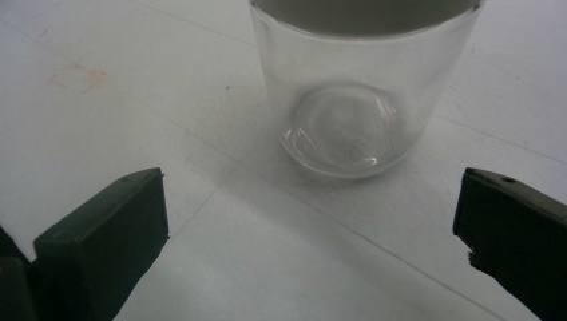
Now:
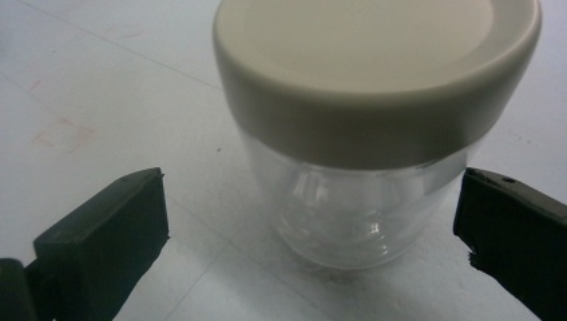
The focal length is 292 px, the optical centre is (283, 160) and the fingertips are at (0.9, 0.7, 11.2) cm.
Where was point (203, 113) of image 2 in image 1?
[211, 56]
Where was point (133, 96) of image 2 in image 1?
[141, 43]
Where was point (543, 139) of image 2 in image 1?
[531, 75]
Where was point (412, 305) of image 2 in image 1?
[405, 208]
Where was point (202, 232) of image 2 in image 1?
[214, 155]
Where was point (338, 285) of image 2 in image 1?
[340, 195]
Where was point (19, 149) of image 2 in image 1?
[34, 90]
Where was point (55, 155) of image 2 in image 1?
[69, 95]
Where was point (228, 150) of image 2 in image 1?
[236, 88]
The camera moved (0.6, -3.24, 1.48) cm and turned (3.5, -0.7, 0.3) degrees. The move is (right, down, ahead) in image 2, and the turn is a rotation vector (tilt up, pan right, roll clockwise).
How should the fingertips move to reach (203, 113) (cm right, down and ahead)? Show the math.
In image 1: (211, 56)
Lens distortion: small
Corrected for the turn = (211, 56) rotated by (-3.5, 0.7, -0.3) degrees = (216, 76)
Parallax in y = 76 - 113 = -37 px
Pixels from centre = 76 - 160 = -84 px
Depth = (focal length * move down - pixels from centre * move ahead) / parallax = (292 * (-3.24) - (-84) * 1.48) / (-37) = (-946.08 - (-124.32)) / (-37) = -821.76 / (-37) = 22.2 cm
Right of the camera = (x - centre x) * depth / focal length = (203 - 283) * 22.2 / 292 = -6.1 cm
Down from the camera = (y - centre y) * depth / focal length = (113 - 160) * 22.2 / 292 = -3.6 cm
Offset = (right, down, depth) - fingertips = (-6.1, -3.6, 22.2) - (0.9, 0.7, 11.2) = (-7.0, -4.3, 11.0) cm
Would closing now pinch that exact spot? no
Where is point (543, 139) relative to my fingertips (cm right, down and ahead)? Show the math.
In image 1: (531, 75)
Lens distortion: small
Corrected for the turn = (531, 75) rotated by (-3.5, 0.7, -0.3) degrees = (533, 92)
Parallax in y = 92 - 139 = -47 px
Pixels from centre = 92 - 160 = -68 px
Depth = (focal length * move down - pixels from centre * move ahead) / parallax = (292 * (-3.24) - (-68) * 1.48) / (-47) = (-946.08 - (-100.64)) / (-47) = -845.44 / (-47) = 18.0 cm
Right of the camera ~ 16.3 cm
Down from the camera ~ -1.3 cm
Offset = (right, down, depth) - fingertips = (16.3, -1.3, 18.0) - (0.9, 0.7, 11.2) = (15.4, -2.0, 6.8) cm
Would closing now pinch that exact spot? no
